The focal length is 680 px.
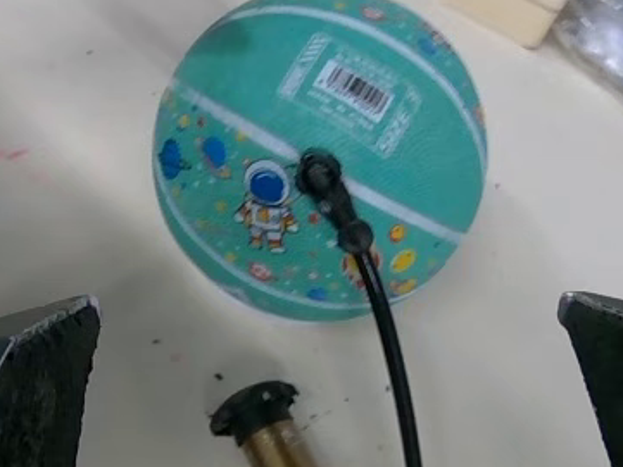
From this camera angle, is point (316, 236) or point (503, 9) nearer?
point (316, 236)

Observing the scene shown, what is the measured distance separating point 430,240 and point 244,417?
12.0cm

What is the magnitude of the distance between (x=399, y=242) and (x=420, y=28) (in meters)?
0.099

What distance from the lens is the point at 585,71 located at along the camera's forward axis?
2.048 ft

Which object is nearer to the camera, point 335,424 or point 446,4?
point 335,424

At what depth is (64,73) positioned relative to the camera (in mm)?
458

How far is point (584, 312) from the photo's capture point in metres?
0.097

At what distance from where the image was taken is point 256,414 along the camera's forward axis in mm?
313

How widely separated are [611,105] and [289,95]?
1.355 ft

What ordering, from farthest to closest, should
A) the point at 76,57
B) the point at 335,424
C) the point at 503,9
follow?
the point at 503,9, the point at 76,57, the point at 335,424

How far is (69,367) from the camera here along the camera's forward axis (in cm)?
8.7

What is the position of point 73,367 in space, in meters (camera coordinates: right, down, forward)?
(-0.032, 0.018, 0.088)

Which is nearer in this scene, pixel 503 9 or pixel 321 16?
pixel 321 16

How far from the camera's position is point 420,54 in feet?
1.006

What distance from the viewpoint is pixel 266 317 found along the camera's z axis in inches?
14.87

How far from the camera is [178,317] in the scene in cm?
36.6

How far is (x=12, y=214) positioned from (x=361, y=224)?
0.217 meters

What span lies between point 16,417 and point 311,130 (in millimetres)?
228

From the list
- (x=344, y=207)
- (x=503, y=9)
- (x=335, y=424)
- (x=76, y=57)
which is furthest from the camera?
(x=503, y=9)

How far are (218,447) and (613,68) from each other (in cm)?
48.4

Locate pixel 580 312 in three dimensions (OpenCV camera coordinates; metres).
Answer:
(0.038, 0.011, 0.098)

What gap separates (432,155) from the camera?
0.998 ft

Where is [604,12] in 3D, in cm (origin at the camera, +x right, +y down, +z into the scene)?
(25.5, -19.2, 61.8)
